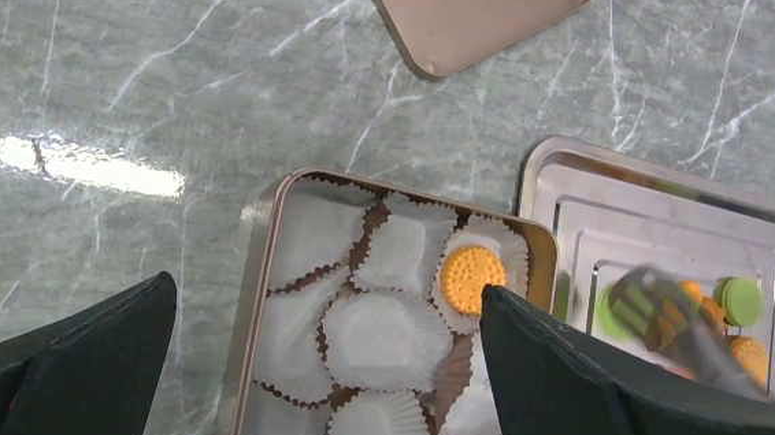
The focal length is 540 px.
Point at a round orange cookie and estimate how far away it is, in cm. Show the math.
Pixel: (473, 267)
Endpoints: (449, 303), (491, 251)
Apparent size = √((491 - 449)² + (303 - 251)²) = 67 px
Real size ≈ 4.8 cm
Depth = focal length · real size / apparent size = 540 · 4.8 / 67 = 38.7 cm
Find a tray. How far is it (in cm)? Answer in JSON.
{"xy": [618, 212], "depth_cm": 43.2}
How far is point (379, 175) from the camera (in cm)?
36.2
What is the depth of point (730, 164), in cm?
48.3
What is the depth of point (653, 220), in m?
0.445
